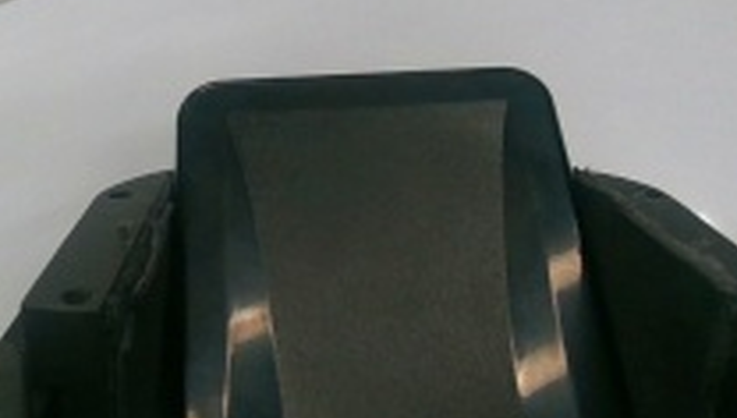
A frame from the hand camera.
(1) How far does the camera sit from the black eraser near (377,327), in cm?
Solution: Estimated at 8.4 cm.
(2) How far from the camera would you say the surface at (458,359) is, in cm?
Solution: It's about 8.3 cm away.
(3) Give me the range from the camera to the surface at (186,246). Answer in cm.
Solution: 8.8 cm or so.
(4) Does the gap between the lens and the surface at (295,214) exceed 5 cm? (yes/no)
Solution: Yes.
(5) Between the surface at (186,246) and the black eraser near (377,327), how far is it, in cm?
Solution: ~2.4 cm
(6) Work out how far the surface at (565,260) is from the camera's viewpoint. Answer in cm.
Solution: Depth: 9.1 cm.
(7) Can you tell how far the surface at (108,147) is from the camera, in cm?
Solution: Approximately 13.5 cm.
